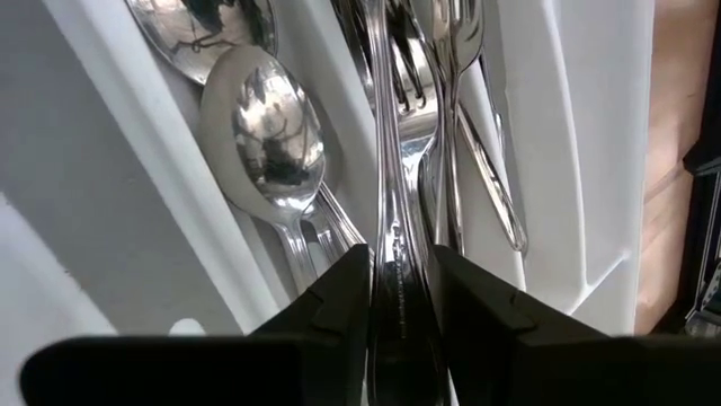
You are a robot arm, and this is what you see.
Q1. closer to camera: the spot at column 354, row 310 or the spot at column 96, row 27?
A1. the spot at column 354, row 310

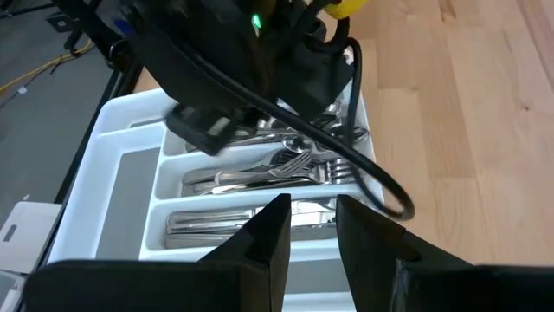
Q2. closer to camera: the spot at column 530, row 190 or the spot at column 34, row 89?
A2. the spot at column 530, row 190

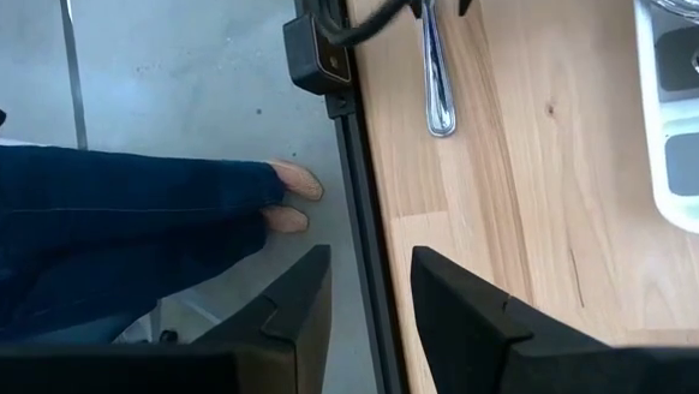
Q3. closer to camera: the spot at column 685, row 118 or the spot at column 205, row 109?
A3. the spot at column 685, row 118

